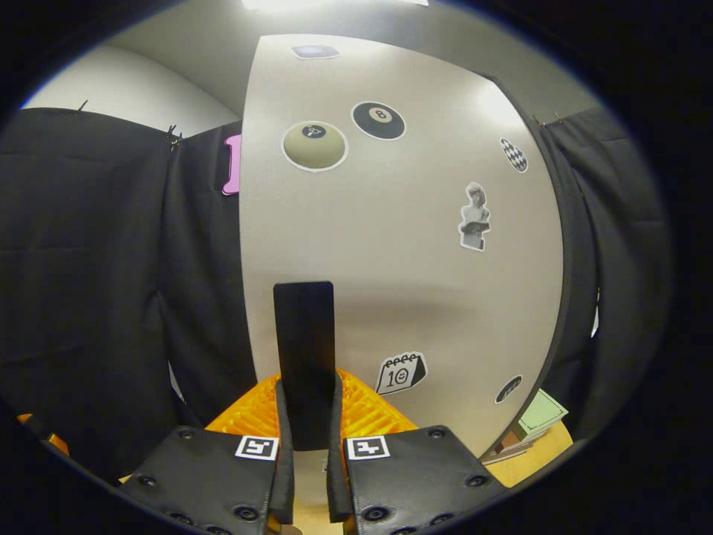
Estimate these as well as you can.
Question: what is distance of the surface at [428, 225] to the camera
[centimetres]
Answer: 17.0 cm

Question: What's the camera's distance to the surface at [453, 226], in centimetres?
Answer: 18.4 cm

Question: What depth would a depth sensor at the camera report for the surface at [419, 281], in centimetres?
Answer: 16.9 cm

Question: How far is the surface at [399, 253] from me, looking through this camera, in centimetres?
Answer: 16.6 cm

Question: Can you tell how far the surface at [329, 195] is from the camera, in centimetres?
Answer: 16.0 cm

